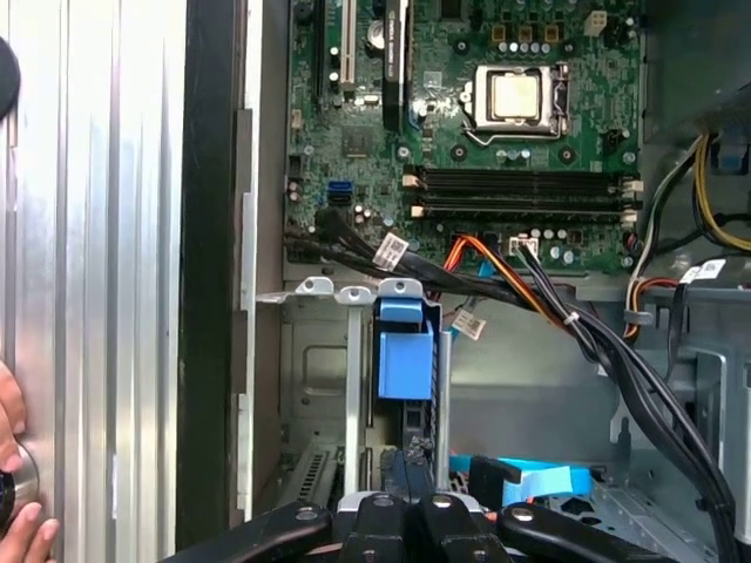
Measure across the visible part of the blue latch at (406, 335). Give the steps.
True size ≈ 4.0 cm
Opposite edges: (406, 399), (407, 299)
Size in the image = sqrt((407 - 406)^2 + (399 - 299)^2) = 100 px
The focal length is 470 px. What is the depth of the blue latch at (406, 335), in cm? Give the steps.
Distance = focal length * true size / size in the image = 470 * 4.0 / 100 = 18.8 cm
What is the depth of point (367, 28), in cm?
32.0
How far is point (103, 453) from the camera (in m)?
0.347
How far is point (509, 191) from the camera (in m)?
0.316
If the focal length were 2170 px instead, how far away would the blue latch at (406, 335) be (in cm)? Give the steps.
Distance = focal length * true size / size in the image = 2170 * 4.0 / 100 = 86.8 cm
